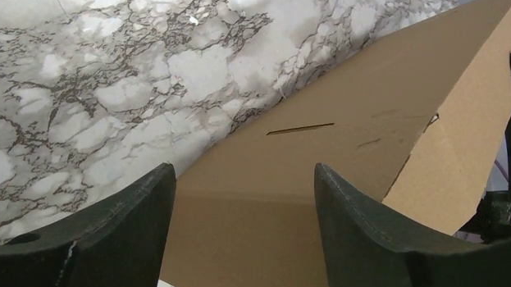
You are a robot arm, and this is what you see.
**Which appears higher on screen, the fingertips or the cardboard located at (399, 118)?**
the cardboard located at (399, 118)

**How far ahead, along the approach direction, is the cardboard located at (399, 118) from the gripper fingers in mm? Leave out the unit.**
40

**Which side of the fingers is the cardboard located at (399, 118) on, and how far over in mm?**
80 right

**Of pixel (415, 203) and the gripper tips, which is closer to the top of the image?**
the gripper tips

